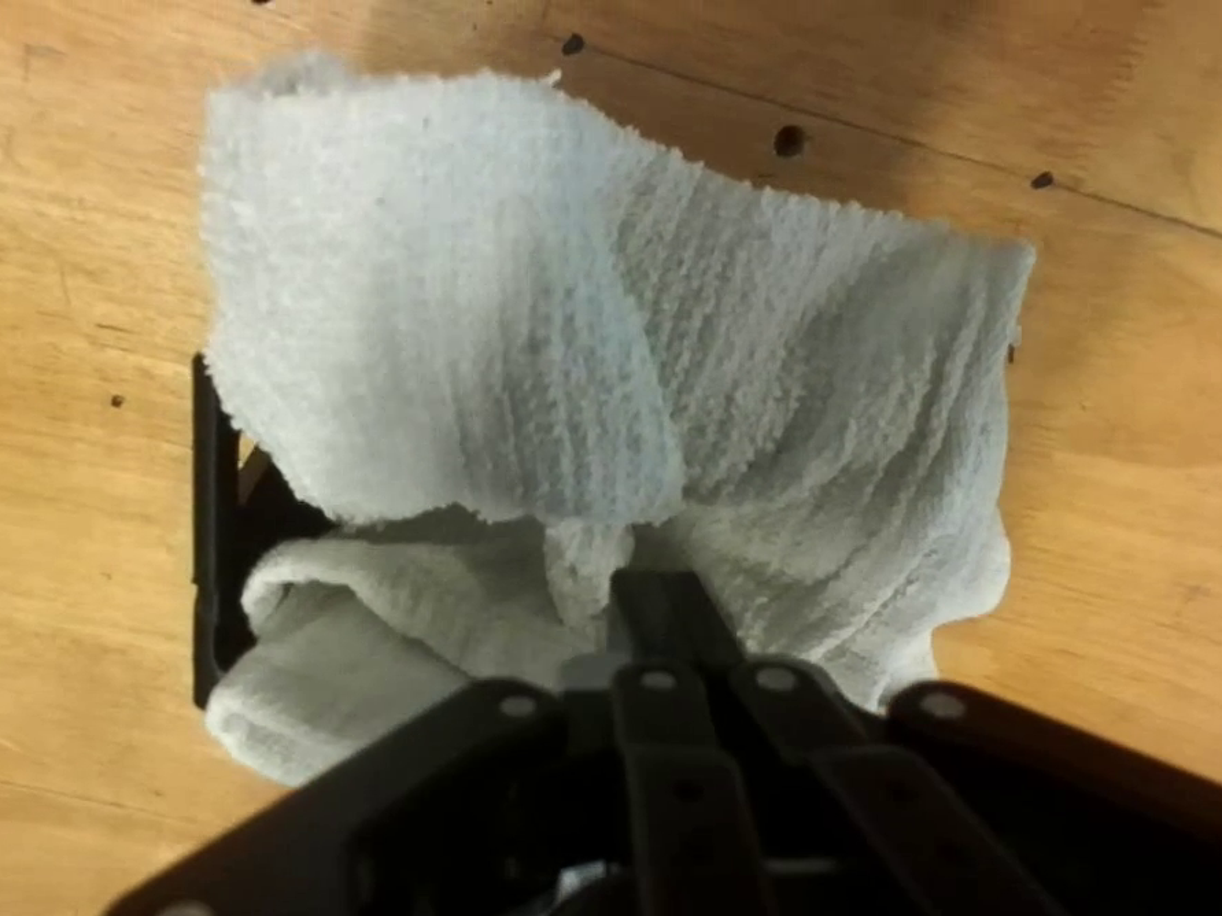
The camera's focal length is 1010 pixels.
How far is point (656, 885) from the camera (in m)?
0.08
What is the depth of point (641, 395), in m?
0.17
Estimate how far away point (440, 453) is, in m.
0.17
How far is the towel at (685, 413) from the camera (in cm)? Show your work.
True size ≈ 13.5 cm
Edge pixels: (231, 419), (1005, 410)
Size in pixels = sqrt((1005 - 231)^2 + (419 - 410)^2) = 774 px
Depth = focal length * true size / size in pixels = 1010 * 13.5 / 774 = 17.6 cm
